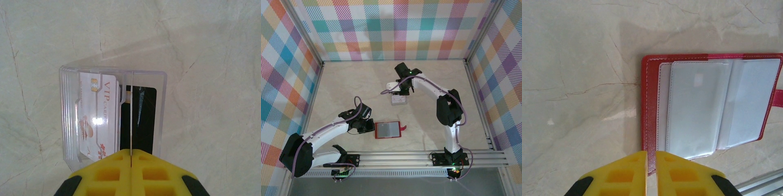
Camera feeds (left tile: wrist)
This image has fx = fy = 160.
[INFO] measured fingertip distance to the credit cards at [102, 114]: 5 centimetres.
